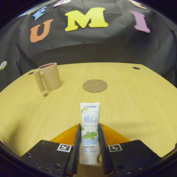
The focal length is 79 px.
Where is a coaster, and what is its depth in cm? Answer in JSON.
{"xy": [94, 85], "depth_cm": 29.1}
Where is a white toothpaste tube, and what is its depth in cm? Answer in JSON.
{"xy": [89, 115], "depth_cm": 14.3}
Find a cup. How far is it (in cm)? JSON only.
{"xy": [48, 76], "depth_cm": 24.9}
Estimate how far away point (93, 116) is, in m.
0.14
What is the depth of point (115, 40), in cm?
45.7
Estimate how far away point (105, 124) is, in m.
0.15
